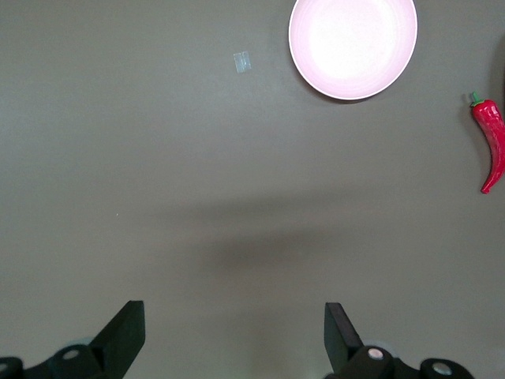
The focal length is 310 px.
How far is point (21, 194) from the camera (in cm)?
55.1
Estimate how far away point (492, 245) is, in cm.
55.5
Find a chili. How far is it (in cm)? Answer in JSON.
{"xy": [491, 145], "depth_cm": 51.5}
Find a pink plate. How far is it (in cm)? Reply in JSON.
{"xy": [353, 43], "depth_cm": 48.6}
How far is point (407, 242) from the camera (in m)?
0.556
